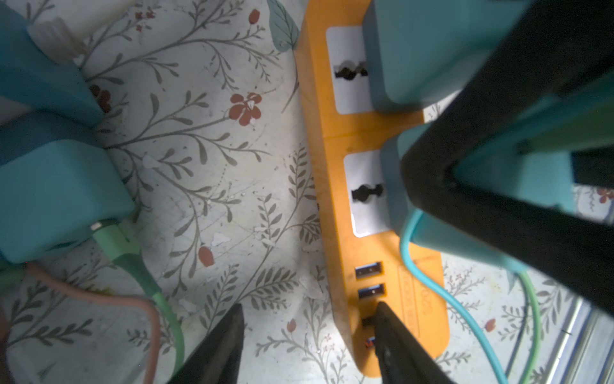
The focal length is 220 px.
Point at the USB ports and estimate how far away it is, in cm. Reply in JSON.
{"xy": [369, 269], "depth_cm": 9.5}
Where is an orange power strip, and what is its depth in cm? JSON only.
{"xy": [335, 140], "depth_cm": 9.0}
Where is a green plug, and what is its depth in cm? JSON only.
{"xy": [116, 239], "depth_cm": 9.6}
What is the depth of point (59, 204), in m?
0.09
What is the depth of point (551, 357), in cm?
14.6
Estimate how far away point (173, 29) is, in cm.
11.6
